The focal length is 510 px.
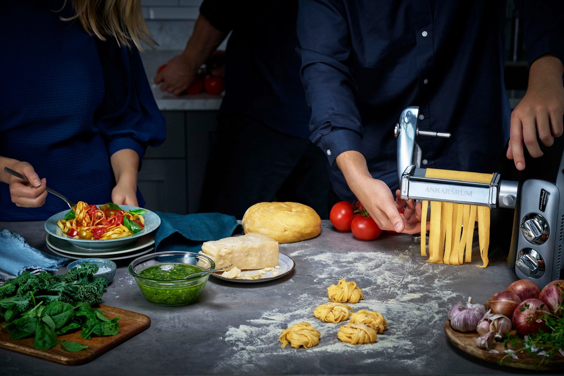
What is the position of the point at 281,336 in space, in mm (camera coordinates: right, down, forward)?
(0, 300, 1020)

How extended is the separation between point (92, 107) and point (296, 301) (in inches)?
47.6

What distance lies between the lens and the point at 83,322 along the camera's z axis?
1044 mm

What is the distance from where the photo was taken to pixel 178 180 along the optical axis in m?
3.41

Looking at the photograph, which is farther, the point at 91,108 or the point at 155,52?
the point at 155,52

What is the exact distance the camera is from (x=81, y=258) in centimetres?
140

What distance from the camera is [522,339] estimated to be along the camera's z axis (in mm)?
993

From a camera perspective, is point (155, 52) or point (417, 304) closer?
point (417, 304)

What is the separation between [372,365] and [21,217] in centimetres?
153

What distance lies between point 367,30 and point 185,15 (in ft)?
8.08

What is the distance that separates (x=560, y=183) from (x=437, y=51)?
2.78 ft

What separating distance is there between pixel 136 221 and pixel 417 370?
92cm

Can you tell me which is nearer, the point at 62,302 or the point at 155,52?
the point at 62,302

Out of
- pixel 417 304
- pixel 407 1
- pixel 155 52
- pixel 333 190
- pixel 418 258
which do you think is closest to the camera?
pixel 417 304

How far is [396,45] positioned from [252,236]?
0.96 metres

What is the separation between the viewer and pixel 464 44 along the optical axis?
1.91 m

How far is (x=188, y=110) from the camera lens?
3.23 meters

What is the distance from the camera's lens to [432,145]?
201 cm

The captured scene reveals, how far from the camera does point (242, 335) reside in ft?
3.44

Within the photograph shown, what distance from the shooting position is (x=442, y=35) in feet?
6.09

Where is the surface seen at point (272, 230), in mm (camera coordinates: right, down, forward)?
(-31, 134, 1593)

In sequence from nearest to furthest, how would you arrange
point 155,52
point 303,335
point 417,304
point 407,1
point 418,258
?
1. point 303,335
2. point 417,304
3. point 418,258
4. point 407,1
5. point 155,52

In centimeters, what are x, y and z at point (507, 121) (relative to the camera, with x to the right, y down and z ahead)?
(91, -27, 206)
